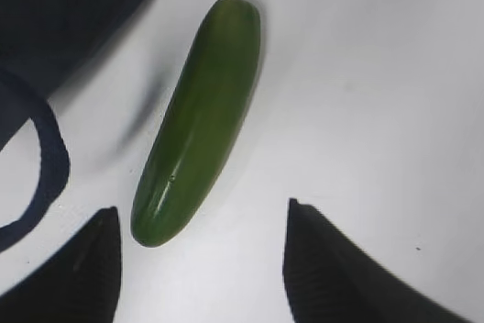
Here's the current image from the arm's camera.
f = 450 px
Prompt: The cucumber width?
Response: 47 millimeters

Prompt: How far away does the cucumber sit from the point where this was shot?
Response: 271 millimeters

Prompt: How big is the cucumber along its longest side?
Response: 165 millimeters

